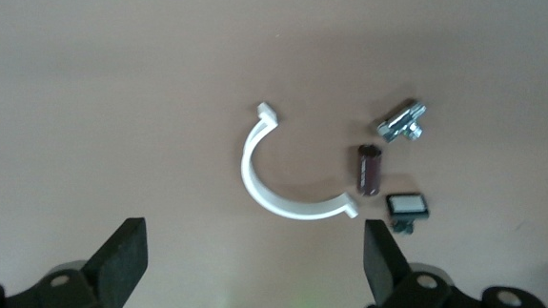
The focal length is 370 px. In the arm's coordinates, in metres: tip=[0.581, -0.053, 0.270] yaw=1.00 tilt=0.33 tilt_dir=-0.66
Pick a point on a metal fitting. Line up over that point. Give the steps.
Metal fitting: at (401, 120)
Spot straight below the gripper: (275, 56)
Gap right in the picture ~ 0.147 m
Gap up in the picture ~ -0.075 m
Picture right, in the arm's axes = (cos(yaw), sin(yaw)) = (cos(1.00), sin(1.00)) = (0.540, 0.841)
Picture up, in the arm's axes = (-sin(yaw), cos(yaw)) = (-0.841, 0.540)
Move = gap right * picture right + gap up * picture up = 0.147 * (0.540, 0.841) + (-0.075) * (-0.841, 0.540) = (0.142, 0.083) m
Target = tip + move = (0.581, -0.053) + (0.142, 0.083) = (0.723, 0.030) m
Length of the move = sqrt(0.142**2 + 0.083**2) = 0.164 m
Lined up already (within 0.02 m)? 0.164 >= 0.02, so no
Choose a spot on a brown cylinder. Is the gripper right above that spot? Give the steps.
Brown cylinder: at (370, 169)
Spot straight below the gripper: (275, 56)
Gap right in the picture ~ 0.114 m
Gap up in the picture ~ -0.138 m
Picture right, in the arm's axes = (cos(yaw), sin(yaw)) = (cos(1.00), sin(1.00)) = (0.540, 0.841)
Picture up, in the arm's axes = (-sin(yaw), cos(yaw)) = (-0.841, 0.540)
Move = gap right * picture right + gap up * picture up = 0.114 * (0.540, 0.841) + (-0.138) * (-0.841, 0.540) = (0.178, 0.021) m
Target = tip + move = (0.581, -0.053) + (0.178, 0.021) = (0.759, -0.032) m
Length of the move = sqrt(0.178**2 + 0.021**2) = 0.179 m
Lined up (within 0.02 m)? 0.179 >= 0.02, so no
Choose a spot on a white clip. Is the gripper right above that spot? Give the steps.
White clip: at (264, 195)
Spot straight below the gripper: (275, 56)
Gap right in the picture ~ -0.018 m
Gap up in the picture ~ -0.189 m
Picture right, in the arm's axes = (cos(yaw), sin(yaw)) = (cos(1.00), sin(1.00)) = (0.540, 0.841)
Picture up, in the arm's axes = (-sin(yaw), cos(yaw)) = (-0.841, 0.540)
Move = gap right * picture right + gap up * picture up = -0.018 * (0.540, 0.841) + (-0.189) * (-0.841, 0.540) = (0.149, -0.117) m
Target = tip + move = (0.581, -0.053) + (0.149, -0.117) = (0.730, -0.170) m
Length of the move = sqrt(0.149**2 + (-0.117)**2) = 0.189 m
Lined up (within 0.02 m)? 0.189 >= 0.02, so no
